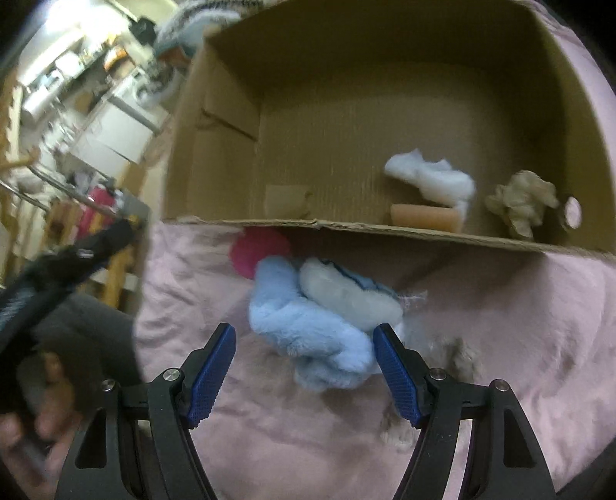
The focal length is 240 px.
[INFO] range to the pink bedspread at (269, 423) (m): 0.157
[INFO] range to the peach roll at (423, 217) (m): 0.144
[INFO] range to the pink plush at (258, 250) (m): 0.167
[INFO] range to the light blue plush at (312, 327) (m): 0.112
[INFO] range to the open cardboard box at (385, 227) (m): 0.086
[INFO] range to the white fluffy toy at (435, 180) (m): 0.135
